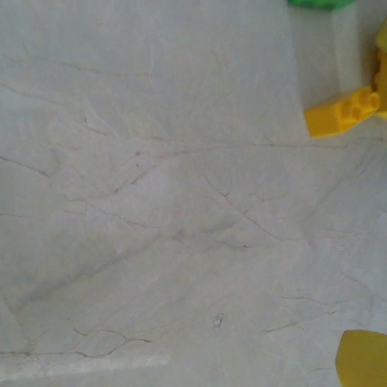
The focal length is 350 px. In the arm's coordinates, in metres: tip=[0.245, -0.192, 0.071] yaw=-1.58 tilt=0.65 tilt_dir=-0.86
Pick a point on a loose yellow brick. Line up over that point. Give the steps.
Loose yellow brick: pixel (340, 111)
Going straight down, the gripper lands at: (88, 300)
Gap right in the picture ≈ 0.124 m
Gap up in the picture ≈ 0.084 m
Picture right, in the arm's axes = (cos(yaw), sin(yaw)) = (cos(-1.58), sin(-1.58)) = (-0.009, -1.000)
Picture up, in the arm's axes = (-sin(yaw), cos(yaw)) = (1.000, -0.009)
Move = gap right × picture right + gap up × picture up = 0.124 × (-0.009, -1.000) + 0.084 × (1.000, -0.009) = (0.083, -0.125) m
New position = tip + move = (0.245, -0.192) + (0.083, -0.125) = (0.328, -0.317) m
Distance to move = √(0.083² + (-0.125)²) = 0.150 m
Lined up already (within 0.02 m)? 0.150 ≥ 0.02, so no
